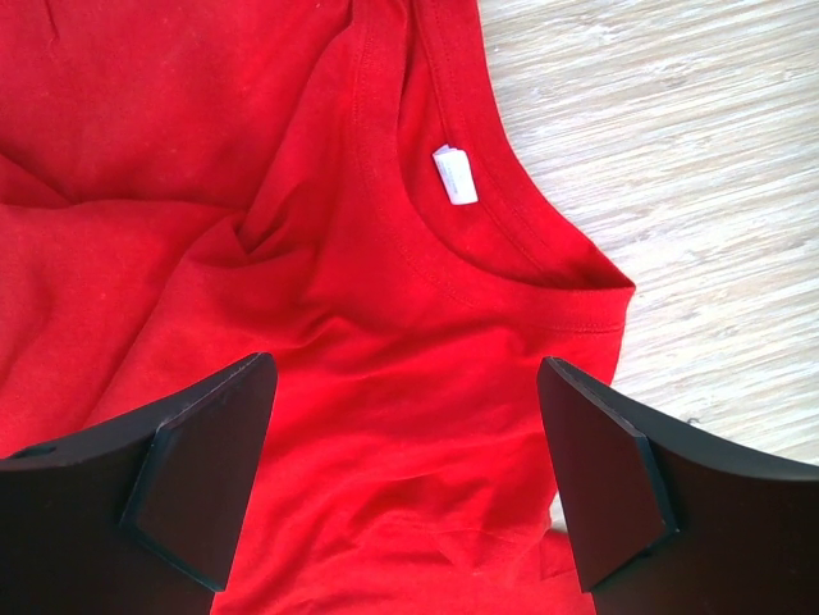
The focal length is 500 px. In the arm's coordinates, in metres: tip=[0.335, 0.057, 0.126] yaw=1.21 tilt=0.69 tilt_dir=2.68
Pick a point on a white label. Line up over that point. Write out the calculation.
White label: pixel (451, 160)
Going straight down, the gripper lands at: (389, 301)
Offset right in the picture ≈ 0.029 m
Offset up in the picture ≈ 0.070 m
Picture right, in the arm's axes = (cos(yaw), sin(yaw)) = (cos(1.21), sin(1.21)) = (0.353, 0.936)
Picture up, in the arm's axes = (-sin(yaw), cos(yaw)) = (-0.936, 0.353)
Move = offset right × picture right + offset up × picture up = 0.029 × (0.353, 0.936) + 0.070 × (-0.936, 0.353) = (-0.055, 0.052) m
Target = tip + move = (0.335, 0.057) + (-0.055, 0.052) = (0.280, 0.109) m
Distance to move = √((-0.055)² + 0.052²) = 0.076 m
Already lined up (within 0.02 m)? 0.076 ≥ 0.02, so no
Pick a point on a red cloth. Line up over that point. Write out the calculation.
Red cloth: pixel (223, 192)
Going straight down, the gripper lands at: (389, 301)
Offset right in the picture ≈ -0.079 m
Offset up in the picture ≈ 0.054 m
Picture right, in the arm's axes = (cos(yaw), sin(yaw)) = (cos(1.21), sin(1.21)) = (0.353, 0.936)
Picture up, in the arm's axes = (-sin(yaw), cos(yaw)) = (-0.936, 0.353)
Move = offset right × picture right + offset up × picture up = -0.079 × (0.353, 0.936) + 0.054 × (-0.936, 0.353) = (-0.078, -0.055) m
Target = tip + move = (0.335, 0.057) + (-0.078, -0.055) = (0.257, 0.002) m
Distance to move = √((-0.078)² + (-0.055)²) = 0.095 m
Already lined up (within 0.02 m)? 0.095 ≥ 0.02, so no
